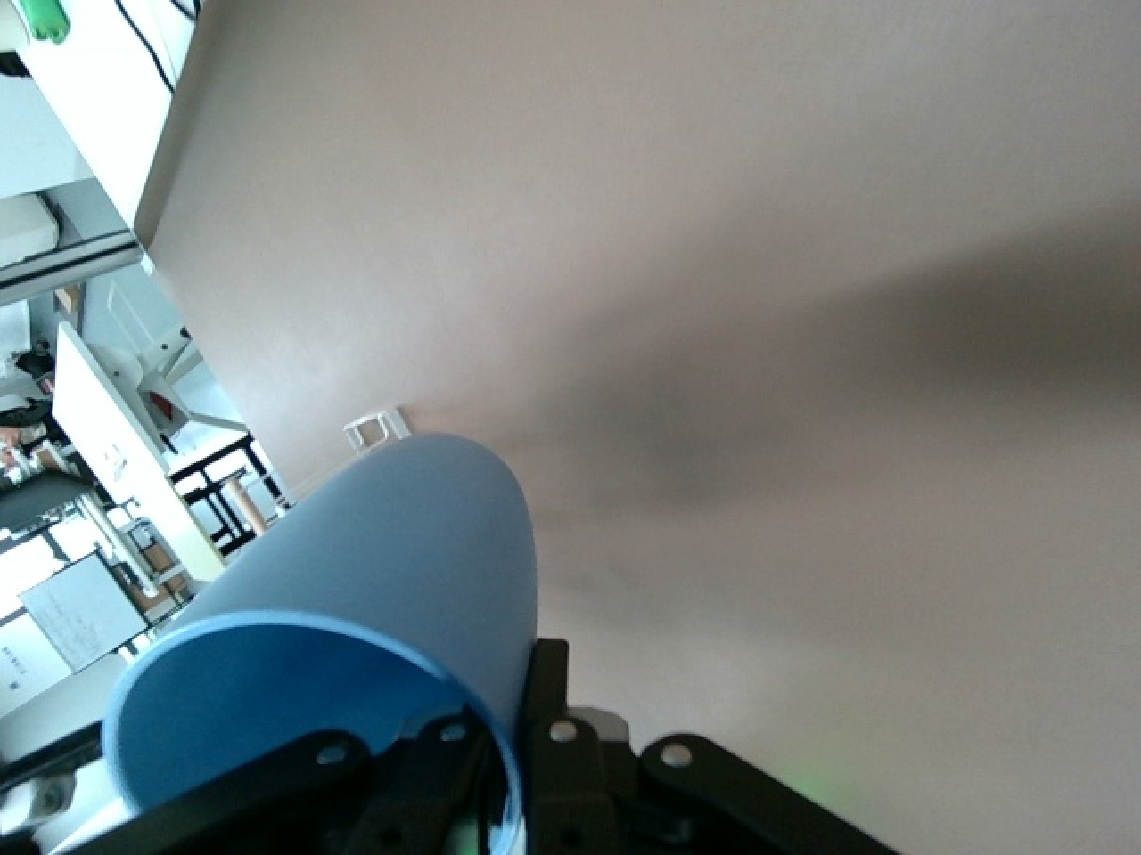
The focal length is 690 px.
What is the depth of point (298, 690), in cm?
16.9
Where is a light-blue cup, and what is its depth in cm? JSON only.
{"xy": [378, 615], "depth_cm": 11.2}
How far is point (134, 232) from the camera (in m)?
1.11
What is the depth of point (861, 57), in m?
0.30
